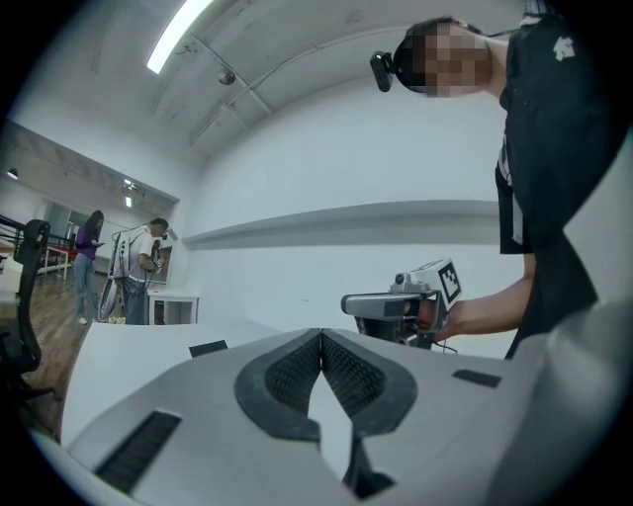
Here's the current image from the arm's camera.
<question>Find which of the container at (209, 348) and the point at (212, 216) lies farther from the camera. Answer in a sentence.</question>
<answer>Of the container at (209, 348) and the point at (212, 216), the more remote from the camera is the point at (212, 216).</answer>
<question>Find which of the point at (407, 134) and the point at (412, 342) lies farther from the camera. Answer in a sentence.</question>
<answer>Of the point at (407, 134) and the point at (412, 342), the more remote from the camera is the point at (407, 134).</answer>
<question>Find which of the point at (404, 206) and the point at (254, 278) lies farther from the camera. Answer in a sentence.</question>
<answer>Of the point at (404, 206) and the point at (254, 278), the more remote from the camera is the point at (254, 278).</answer>
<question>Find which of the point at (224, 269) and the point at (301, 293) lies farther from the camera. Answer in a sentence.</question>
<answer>Of the point at (224, 269) and the point at (301, 293), the more remote from the camera is the point at (224, 269).</answer>
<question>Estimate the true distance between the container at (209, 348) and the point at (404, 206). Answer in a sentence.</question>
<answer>The 3D distance between the container at (209, 348) and the point at (404, 206) comes to 90.1 cm.</answer>
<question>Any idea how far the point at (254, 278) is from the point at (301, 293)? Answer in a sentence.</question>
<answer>The distance separating the point at (254, 278) and the point at (301, 293) is roughly 44.4 cm.</answer>
